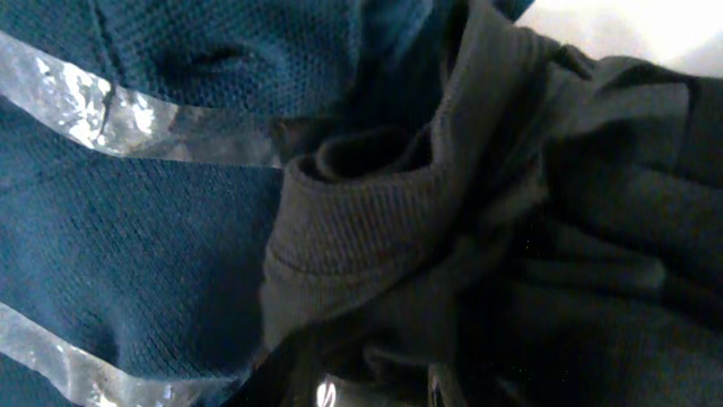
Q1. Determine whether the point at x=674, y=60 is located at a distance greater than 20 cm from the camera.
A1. No

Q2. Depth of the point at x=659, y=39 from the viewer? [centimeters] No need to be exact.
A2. Roughly 10 cm

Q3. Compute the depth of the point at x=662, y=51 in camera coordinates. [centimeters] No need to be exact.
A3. Roughly 10 cm

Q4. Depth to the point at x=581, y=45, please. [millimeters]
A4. Roughly 108 mm

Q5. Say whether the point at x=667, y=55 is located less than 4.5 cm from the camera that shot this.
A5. No

